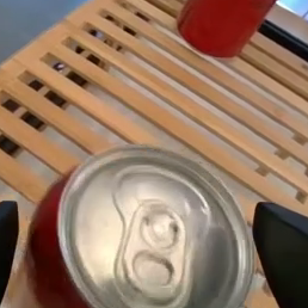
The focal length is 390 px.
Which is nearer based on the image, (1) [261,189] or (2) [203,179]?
(2) [203,179]

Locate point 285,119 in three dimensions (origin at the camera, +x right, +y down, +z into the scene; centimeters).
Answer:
(10.9, -2.9, 34.8)

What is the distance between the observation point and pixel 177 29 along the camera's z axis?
0.356 m

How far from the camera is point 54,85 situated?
0.278m

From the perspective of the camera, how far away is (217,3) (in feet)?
1.015

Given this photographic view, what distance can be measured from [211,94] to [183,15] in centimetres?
7.7

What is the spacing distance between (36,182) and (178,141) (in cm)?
11.3

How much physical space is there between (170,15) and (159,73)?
0.082 metres

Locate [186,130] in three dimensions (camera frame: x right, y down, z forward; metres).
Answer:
(0.023, -0.018, 0.300)

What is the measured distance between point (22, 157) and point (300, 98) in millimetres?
256

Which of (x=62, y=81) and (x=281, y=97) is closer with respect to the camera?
(x=62, y=81)

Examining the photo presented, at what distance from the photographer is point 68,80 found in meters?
0.286

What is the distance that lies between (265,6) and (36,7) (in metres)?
1.779

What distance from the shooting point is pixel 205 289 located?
4.10 inches

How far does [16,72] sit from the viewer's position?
0.272 m

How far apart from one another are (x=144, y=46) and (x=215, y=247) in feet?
0.838

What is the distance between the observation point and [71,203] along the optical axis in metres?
0.103

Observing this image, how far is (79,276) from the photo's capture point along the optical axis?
9.4 centimetres

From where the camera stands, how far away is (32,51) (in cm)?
28.8

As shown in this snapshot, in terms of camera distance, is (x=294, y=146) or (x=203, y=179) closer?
(x=203, y=179)

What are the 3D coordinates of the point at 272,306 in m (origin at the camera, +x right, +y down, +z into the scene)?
(0.071, 0.093, 0.250)

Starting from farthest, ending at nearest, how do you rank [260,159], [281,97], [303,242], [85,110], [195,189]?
[281,97] → [260,159] → [85,110] → [195,189] → [303,242]

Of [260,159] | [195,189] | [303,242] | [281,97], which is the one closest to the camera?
[303,242]
